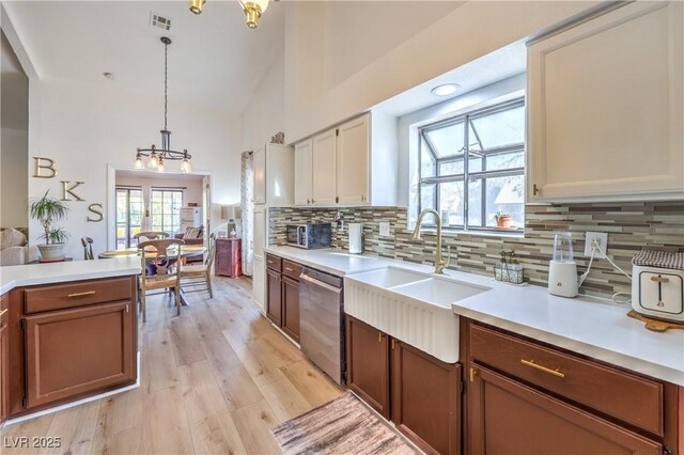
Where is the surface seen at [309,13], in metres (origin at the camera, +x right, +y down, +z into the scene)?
(-0.38, -2.49, 3.31)

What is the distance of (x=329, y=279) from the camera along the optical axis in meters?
2.17

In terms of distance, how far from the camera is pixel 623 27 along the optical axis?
111 cm

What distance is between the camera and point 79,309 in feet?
6.20

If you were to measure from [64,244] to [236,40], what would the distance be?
4393 mm

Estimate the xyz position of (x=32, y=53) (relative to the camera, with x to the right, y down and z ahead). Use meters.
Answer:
(-4.51, -2.53, 4.14)

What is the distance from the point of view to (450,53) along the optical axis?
1.68 m

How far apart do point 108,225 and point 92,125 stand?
5.80 feet

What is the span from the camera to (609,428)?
0.90 meters

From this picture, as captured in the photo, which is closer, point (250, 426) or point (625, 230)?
point (625, 230)

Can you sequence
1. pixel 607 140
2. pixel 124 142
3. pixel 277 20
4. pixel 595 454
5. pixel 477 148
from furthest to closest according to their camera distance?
pixel 124 142, pixel 277 20, pixel 477 148, pixel 607 140, pixel 595 454

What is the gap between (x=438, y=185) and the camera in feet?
7.88

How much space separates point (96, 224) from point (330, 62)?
496 centimetres

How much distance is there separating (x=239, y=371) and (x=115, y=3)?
15.1ft

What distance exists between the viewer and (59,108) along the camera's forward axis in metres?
4.73

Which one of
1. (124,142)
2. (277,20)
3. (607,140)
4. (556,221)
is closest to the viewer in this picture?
(607,140)

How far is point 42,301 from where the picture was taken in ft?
5.85

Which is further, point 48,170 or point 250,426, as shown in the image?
point 48,170

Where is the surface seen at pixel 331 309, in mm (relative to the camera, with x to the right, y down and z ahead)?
(-76, 615, 2137)

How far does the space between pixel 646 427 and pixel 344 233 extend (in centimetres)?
256

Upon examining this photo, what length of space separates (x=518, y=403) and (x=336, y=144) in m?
2.30

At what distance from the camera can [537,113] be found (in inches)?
53.1

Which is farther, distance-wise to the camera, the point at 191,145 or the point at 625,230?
the point at 191,145
